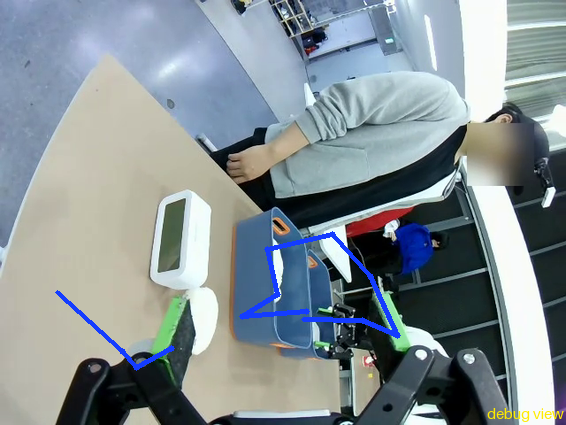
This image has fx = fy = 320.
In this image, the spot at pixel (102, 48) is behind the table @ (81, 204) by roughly 1.019m.
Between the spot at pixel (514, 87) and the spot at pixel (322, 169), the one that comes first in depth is the spot at pixel (322, 169).
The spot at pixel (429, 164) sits 0.796m from the camera.
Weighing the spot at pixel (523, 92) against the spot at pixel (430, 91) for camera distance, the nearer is the spot at pixel (430, 91).
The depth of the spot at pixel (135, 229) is 0.413m.
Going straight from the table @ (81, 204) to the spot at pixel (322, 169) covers 0.608m.
